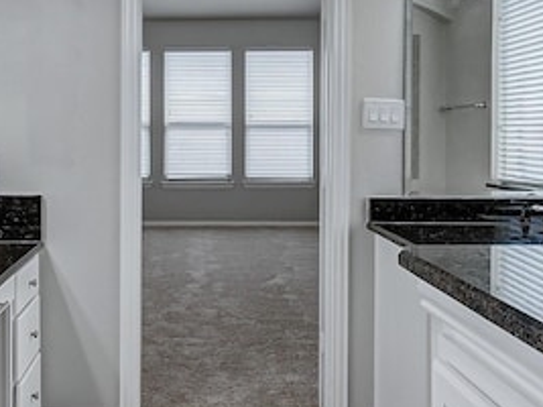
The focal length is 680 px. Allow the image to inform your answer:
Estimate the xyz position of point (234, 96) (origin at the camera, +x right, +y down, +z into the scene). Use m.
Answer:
(-0.45, -1.29, 8.10)

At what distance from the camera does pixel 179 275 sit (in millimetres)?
5859

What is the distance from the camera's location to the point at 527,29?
9.64 ft

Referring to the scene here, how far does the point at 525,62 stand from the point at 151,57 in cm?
564

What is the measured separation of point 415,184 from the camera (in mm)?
2927

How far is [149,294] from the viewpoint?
5.25 meters

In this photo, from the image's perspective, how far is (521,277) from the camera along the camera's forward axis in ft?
3.79

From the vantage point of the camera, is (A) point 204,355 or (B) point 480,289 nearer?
(B) point 480,289

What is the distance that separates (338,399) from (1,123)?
5.96 feet

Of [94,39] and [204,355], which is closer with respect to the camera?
[94,39]

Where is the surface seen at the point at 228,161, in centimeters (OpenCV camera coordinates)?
(-54, -52, 825)

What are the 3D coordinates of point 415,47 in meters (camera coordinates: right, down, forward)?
(0.59, -0.65, 2.86)

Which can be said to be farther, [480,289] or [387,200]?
[387,200]

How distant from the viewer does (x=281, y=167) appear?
832 centimetres

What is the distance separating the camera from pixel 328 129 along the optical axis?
289cm

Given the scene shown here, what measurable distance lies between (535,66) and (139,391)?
2.16 meters

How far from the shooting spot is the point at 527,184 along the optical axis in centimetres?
302

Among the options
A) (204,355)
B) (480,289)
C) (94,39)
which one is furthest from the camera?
(204,355)

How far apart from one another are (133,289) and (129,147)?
598 millimetres

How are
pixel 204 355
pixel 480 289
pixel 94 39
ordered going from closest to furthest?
1. pixel 480 289
2. pixel 94 39
3. pixel 204 355

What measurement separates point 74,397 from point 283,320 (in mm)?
1987

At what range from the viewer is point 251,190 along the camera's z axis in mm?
8311

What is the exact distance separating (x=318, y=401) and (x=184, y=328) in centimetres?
132
